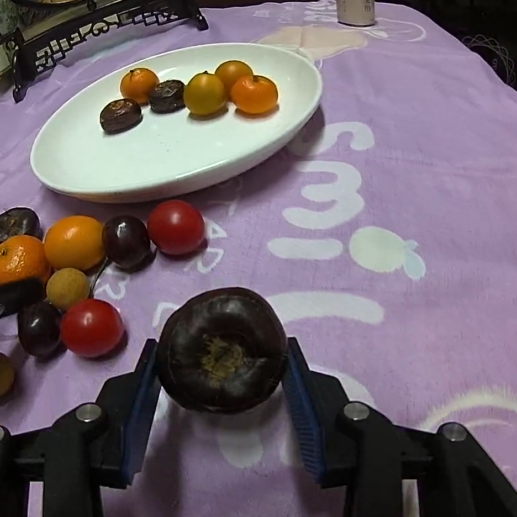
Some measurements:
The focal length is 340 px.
Which of the small orange fruit at (254,94) or the red tomato at (174,226) leaves more empty space between itself and the bottom of the image?
The small orange fruit
Once the image is turned upside down by a half-turn rotation, is the small orange fruit at (254,94) on the left or right of the red tomato at (174,226)?
Left
If the image were flipped vertically, which would be further left, the red tomato at (174,226) or the small orange fruit at (254,94)?
The red tomato
If the photo is trimmed a little at a time from the bottom, which of the red tomato at (174,226) or the small orange fruit at (254,94) gets cut off first?
The red tomato
To reach the plate at (172,154) from the image centre, should the gripper move towards or away from the image's left edge?
Towards
